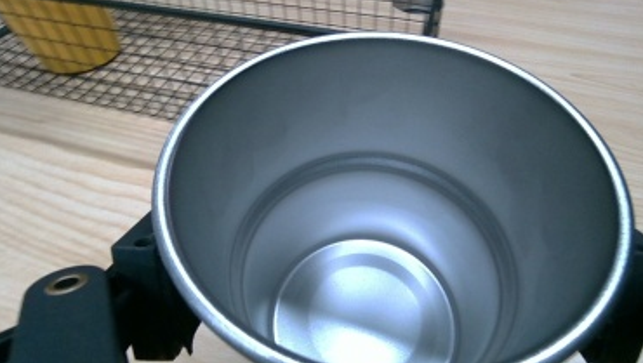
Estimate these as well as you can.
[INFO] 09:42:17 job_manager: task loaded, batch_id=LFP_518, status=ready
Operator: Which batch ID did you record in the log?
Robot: The batch ID in the log is LFP_518.
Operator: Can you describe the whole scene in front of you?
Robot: I'm looking down into an empty, shiny metal cup, with black gripper parts on either side of it. Behind it, a dark wire mesh basket with something yellow in it sits on a light wooden surface.
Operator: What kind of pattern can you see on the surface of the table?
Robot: It has a pale wood grain pattern.
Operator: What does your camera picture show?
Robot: It shows a close view into an empty metal cup between black gripper parts, with a wire basket behind it on a wooden surface.
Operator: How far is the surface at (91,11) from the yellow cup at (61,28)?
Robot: About 2.3 centimeters
